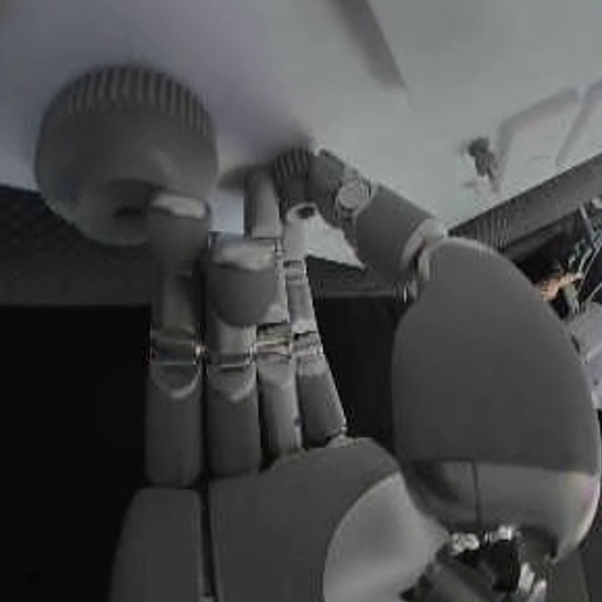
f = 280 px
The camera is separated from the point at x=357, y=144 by 4.7 inches.
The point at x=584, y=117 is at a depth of 4.2 inches.
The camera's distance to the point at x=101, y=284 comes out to 6.7 inches.
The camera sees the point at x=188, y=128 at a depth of 2.6 inches.
